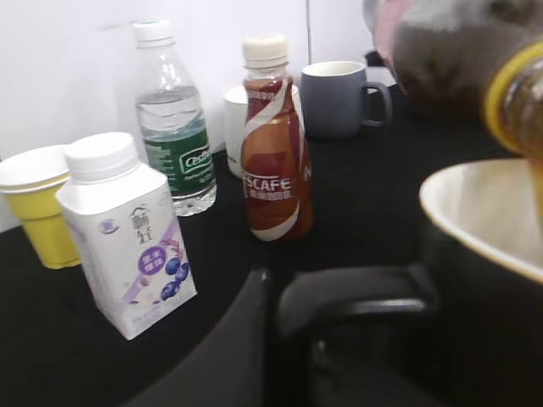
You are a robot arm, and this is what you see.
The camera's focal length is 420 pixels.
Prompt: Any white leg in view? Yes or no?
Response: no

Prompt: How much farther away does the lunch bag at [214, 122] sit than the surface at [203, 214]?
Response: can't see any lunch bag

Prompt: is there a grey mug here
Yes or no?
Response: yes

Prompt: Find a white carton. Give the pixel, then the depth in metres.
Response: [128, 230], 0.241 m

Prompt: Tell me the distance from the viewpoint to the surface at [467, 162].
Response: 0.437 m

Prompt: Guess how far the yellow cup at [34, 204] is from the lens.
Response: 0.307 m

Prompt: Estimate depth: the surface at [51, 287].
Response: 0.317 m

